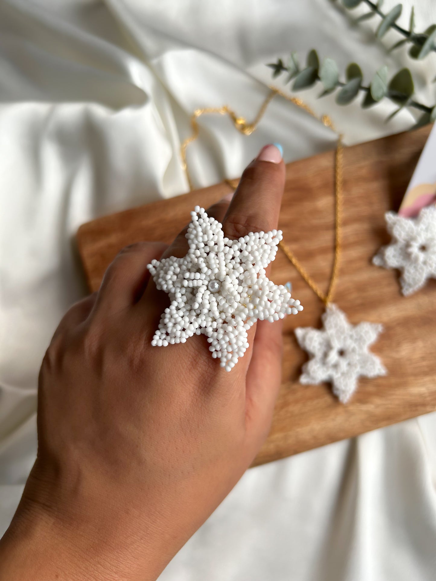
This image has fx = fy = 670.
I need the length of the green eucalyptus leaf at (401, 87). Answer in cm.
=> 2.7 centimetres
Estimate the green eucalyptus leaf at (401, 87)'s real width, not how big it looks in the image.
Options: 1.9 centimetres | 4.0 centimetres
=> 1.9 centimetres
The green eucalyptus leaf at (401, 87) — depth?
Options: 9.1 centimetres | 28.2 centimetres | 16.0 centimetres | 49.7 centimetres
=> 49.7 centimetres
